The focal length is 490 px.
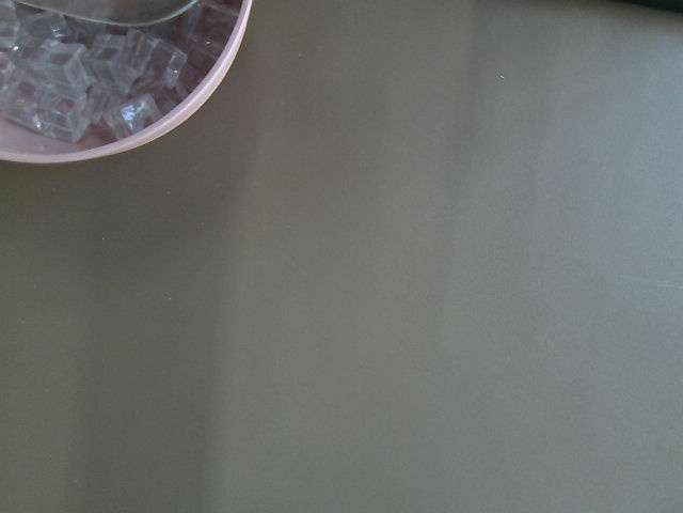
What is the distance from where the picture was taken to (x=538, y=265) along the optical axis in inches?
13.37

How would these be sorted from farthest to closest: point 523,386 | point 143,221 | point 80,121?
point 523,386 → point 143,221 → point 80,121

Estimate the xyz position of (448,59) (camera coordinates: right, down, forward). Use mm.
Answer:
(70, -129, 326)

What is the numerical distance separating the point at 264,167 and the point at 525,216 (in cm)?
17.9

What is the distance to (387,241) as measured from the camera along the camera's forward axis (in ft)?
1.090

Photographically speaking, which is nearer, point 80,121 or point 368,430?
point 80,121

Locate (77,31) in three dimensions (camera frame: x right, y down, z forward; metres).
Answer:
(-0.142, -0.119, 0.263)

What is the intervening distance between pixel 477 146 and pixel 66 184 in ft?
0.885

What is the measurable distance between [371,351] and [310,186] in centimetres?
11.9

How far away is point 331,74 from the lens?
0.322m

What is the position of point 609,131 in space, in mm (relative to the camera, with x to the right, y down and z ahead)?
(182, -84, 336)

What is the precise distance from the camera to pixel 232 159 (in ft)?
1.057

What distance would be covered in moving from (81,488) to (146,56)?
28.1 cm

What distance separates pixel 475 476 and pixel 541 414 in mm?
64

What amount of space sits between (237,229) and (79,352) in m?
0.132

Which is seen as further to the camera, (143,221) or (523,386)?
(523,386)

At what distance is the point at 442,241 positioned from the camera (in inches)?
13.17

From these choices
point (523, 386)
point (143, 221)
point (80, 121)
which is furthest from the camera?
point (523, 386)

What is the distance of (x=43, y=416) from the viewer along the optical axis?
0.326 m

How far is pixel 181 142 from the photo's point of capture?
1.048 ft

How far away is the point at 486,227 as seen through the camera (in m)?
0.336

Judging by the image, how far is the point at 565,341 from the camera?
0.344 metres
